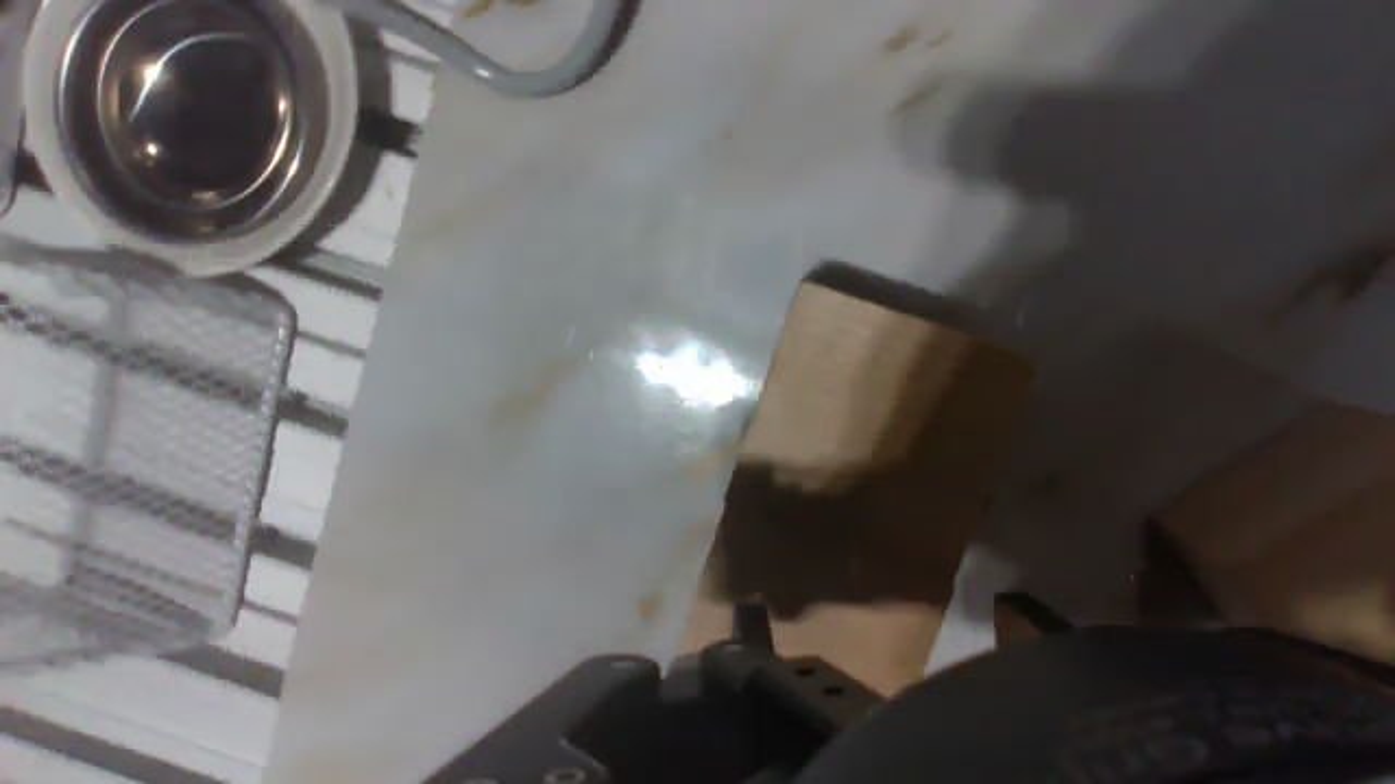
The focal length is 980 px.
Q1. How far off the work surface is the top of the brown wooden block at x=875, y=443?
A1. 0.058 m

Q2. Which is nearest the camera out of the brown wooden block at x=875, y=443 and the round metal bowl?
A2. the brown wooden block

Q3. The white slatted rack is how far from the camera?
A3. 0.329 m

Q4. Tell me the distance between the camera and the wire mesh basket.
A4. 0.318 m

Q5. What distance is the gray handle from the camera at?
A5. 0.293 m

